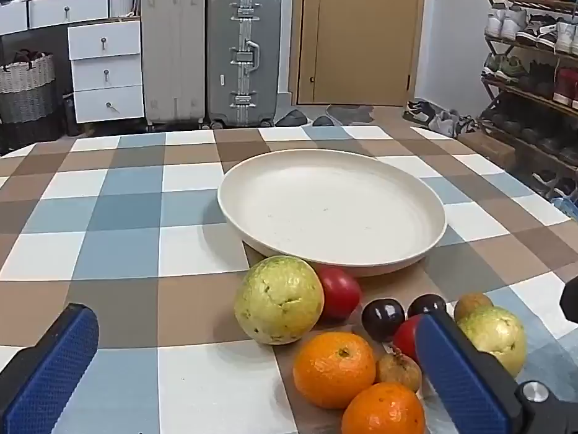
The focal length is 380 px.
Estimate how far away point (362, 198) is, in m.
0.381
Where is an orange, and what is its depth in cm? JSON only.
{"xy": [385, 420], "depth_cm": 14.9}
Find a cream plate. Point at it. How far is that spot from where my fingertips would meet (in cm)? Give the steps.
Where the fingertips would meet: at (255, 298), depth ≈ 13.1 cm
Cream plate: at (357, 213), depth ≈ 36.1 cm
Ahead = object depth - fingertip depth = 36.1 - 13.1 = 23.0 cm
Right of the fingertips ≈ 9.9 cm
Down from the fingertips ≈ -2.0 cm
Total distance = √(ahead² + right² + down²) = √(23.0² + 9.9² + (-2.0)²) = 25.1 cm
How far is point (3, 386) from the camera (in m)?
0.062
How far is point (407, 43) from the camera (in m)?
2.504
